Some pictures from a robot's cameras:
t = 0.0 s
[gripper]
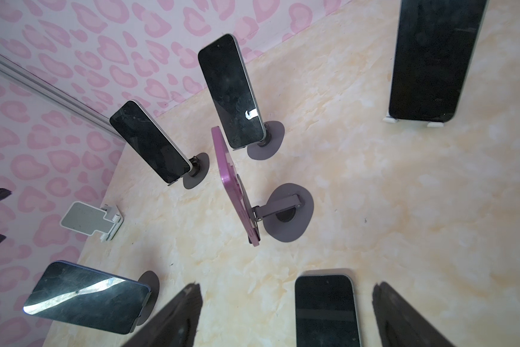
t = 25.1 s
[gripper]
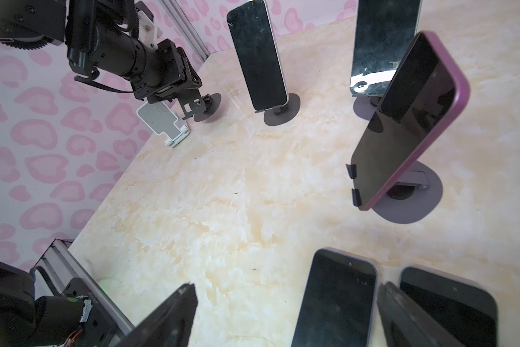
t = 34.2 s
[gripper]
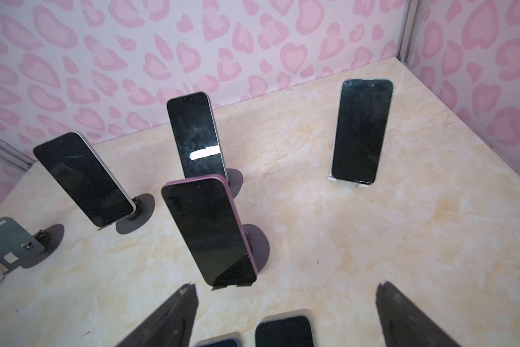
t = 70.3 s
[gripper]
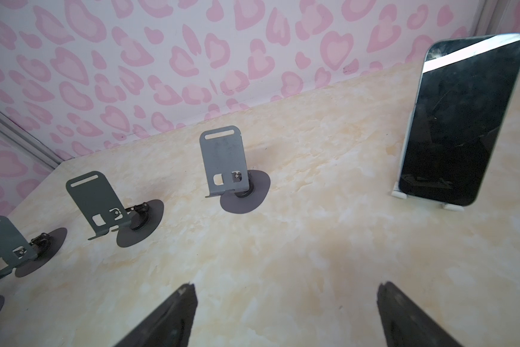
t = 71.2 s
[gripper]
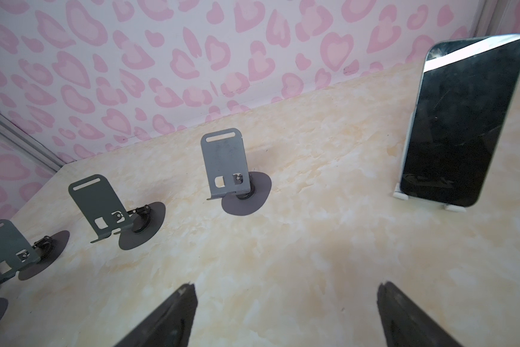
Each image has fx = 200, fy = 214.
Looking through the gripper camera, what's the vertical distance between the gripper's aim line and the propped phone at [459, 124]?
4.5cm up
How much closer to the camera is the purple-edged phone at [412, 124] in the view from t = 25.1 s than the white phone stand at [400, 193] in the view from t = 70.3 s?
9.6cm
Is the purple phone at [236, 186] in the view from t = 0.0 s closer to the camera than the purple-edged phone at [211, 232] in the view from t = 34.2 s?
yes
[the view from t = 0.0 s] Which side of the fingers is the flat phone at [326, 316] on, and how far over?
4.7cm right
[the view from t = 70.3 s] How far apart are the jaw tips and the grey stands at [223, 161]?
20.5cm
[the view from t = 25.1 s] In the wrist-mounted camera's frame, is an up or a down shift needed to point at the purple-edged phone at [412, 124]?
up
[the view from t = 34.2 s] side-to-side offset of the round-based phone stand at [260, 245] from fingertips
3.6cm left
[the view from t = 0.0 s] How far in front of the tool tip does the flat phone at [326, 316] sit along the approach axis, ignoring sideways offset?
7.1cm
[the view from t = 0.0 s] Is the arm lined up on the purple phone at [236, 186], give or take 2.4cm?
no
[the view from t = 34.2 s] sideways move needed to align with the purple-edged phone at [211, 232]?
8.0cm left
